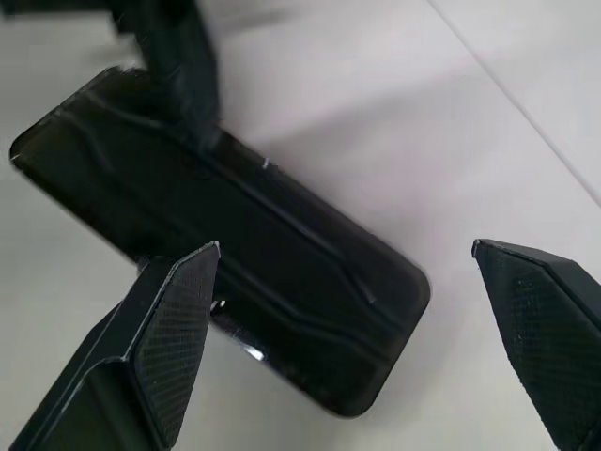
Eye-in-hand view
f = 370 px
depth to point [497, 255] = 3.6 in
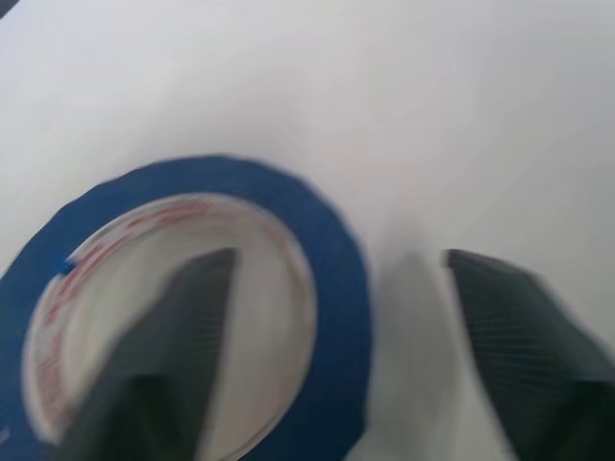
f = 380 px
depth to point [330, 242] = 5.0 in
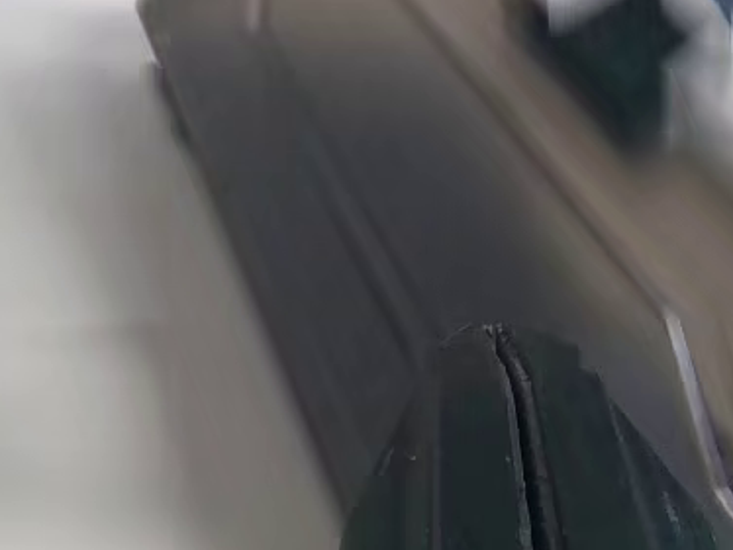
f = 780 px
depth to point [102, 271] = 6.8 in
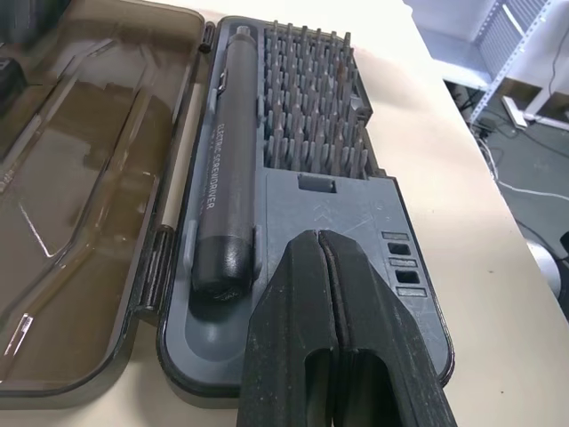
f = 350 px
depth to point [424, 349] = 2.3 in
